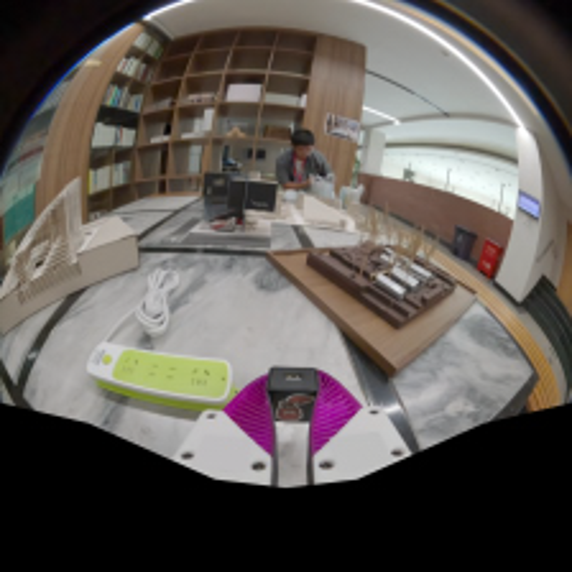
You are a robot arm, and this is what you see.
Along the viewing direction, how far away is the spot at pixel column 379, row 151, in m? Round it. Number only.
5.90
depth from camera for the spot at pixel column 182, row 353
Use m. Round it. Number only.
0.28
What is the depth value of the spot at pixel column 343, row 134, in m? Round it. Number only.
2.33
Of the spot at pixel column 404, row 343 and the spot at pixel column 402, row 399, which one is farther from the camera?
spot at pixel column 404, row 343
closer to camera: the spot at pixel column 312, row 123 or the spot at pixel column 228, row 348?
spot at pixel column 228, row 348
